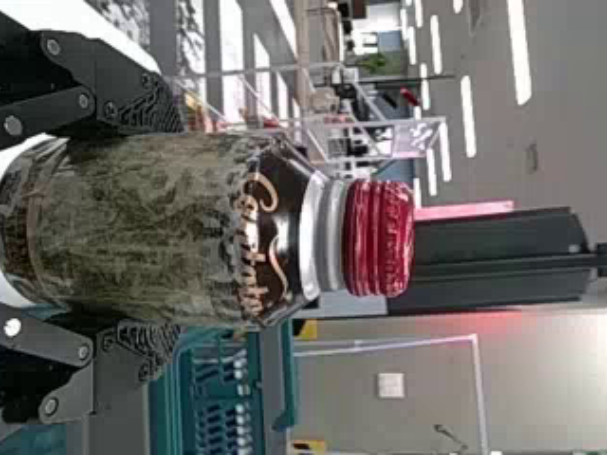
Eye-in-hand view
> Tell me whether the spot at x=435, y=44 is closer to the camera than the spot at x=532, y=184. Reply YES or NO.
NO.
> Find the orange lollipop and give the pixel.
Can't see any orange lollipop.
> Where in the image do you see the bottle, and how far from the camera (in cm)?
x=205, y=228, 12cm
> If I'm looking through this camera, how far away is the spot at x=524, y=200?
390cm.
